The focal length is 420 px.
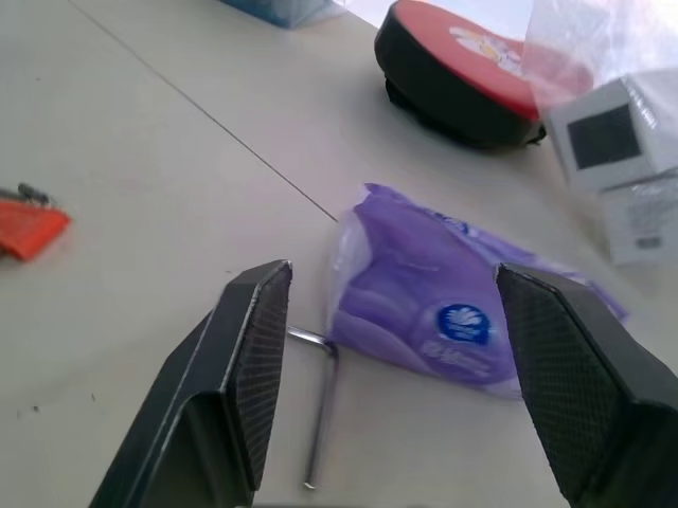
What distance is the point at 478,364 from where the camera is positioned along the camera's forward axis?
7.87 inches

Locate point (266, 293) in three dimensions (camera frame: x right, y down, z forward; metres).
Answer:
(-0.013, 0.007, 0.078)

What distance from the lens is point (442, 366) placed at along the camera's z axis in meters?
0.202

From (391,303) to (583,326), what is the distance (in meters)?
0.130

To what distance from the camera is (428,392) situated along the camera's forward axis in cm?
19.8

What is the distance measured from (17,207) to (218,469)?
0.640 ft

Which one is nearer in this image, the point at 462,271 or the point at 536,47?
the point at 462,271

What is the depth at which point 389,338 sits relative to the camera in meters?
0.197

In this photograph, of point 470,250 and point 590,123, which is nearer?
point 470,250

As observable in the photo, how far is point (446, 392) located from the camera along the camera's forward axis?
0.201 metres

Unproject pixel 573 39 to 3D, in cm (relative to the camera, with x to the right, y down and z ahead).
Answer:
(21.5, -19.3, 37.1)

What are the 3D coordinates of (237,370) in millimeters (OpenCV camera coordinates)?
(-14, 17, 62)

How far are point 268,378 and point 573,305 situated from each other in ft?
0.181

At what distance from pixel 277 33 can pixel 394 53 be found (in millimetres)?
179

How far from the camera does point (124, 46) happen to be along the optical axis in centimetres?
35.1

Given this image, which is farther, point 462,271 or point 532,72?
point 532,72

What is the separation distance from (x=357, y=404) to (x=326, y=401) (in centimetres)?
1.4

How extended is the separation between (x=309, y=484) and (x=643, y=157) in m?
0.318

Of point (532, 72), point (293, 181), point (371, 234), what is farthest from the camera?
point (532, 72)

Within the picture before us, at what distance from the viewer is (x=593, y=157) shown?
322 mm

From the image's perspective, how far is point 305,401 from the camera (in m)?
0.176

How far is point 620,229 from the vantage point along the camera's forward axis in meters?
0.327

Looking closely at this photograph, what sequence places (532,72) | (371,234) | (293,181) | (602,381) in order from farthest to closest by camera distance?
(532,72) → (293,181) → (371,234) → (602,381)
